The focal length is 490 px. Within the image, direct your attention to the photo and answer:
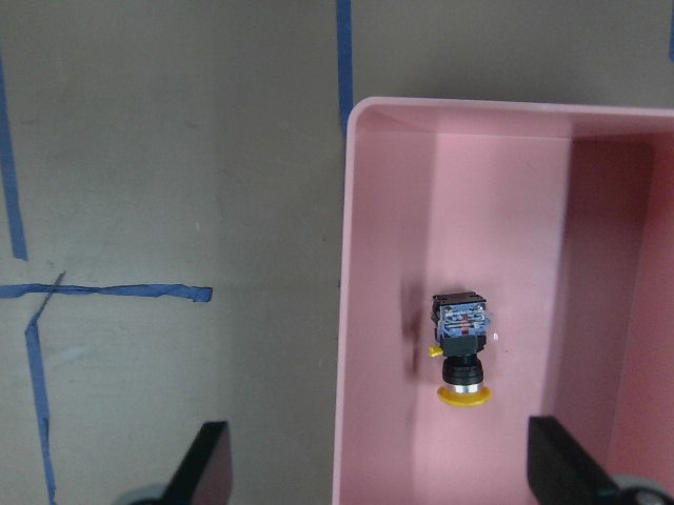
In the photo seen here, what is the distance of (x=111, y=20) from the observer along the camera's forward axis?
325 millimetres

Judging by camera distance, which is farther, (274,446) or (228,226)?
(274,446)

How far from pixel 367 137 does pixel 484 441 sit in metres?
0.255

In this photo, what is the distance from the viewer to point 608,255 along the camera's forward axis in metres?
0.364

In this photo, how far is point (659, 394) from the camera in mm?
346

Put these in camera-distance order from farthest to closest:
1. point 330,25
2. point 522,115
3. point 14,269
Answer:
point 14,269, point 330,25, point 522,115

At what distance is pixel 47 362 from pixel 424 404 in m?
0.289

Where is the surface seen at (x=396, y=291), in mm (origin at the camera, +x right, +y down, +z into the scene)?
(43, 28, 363)

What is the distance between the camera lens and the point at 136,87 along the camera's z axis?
1.094 feet

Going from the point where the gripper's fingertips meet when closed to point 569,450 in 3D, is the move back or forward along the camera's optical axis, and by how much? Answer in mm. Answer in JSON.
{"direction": "back", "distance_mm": 38}

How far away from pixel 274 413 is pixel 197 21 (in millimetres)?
289

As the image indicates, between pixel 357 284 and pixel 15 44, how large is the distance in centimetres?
28.5

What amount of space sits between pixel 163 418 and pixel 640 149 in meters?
0.409

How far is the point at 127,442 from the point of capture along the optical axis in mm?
382

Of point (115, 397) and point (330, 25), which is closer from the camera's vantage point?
point (330, 25)

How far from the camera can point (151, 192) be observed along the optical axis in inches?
13.65

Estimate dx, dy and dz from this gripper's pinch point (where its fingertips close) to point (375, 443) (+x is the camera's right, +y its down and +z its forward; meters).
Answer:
(0.017, 0.091, 0.223)

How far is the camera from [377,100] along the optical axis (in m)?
0.244

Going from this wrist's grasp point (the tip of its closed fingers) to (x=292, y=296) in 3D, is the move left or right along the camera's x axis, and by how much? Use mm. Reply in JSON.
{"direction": "left", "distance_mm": 46}

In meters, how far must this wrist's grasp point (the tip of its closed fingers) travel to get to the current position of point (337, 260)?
0.206

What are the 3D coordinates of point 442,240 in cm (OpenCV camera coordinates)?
(7.6, -1.0, 35.8)

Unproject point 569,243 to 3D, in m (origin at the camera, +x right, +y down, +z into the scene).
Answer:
(0.171, -0.008, 0.362)

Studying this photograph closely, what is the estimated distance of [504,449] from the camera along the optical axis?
0.391m

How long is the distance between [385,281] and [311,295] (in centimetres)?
5.6

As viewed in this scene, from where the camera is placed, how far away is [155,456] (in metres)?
0.385

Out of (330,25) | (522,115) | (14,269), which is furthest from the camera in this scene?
(14,269)

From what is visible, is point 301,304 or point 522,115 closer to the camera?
point 522,115
